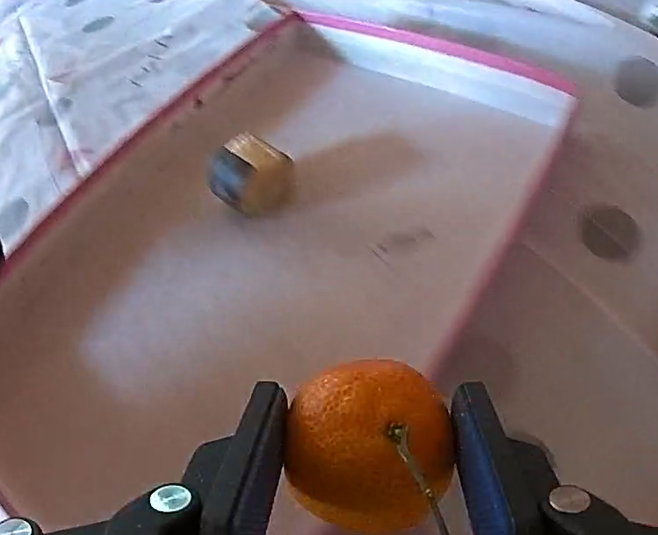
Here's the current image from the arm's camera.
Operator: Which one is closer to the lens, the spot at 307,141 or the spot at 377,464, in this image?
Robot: The spot at 377,464 is closer to the camera.
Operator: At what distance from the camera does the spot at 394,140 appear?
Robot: Around 27.0 cm.
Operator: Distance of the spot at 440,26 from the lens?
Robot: About 32.7 cm.
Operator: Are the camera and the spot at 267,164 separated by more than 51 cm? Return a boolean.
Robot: false
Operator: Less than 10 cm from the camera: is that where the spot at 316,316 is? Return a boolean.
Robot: false
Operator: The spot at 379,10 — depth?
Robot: About 34.9 cm from the camera.
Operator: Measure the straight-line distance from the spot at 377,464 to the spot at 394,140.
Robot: Looks like 20.1 cm.
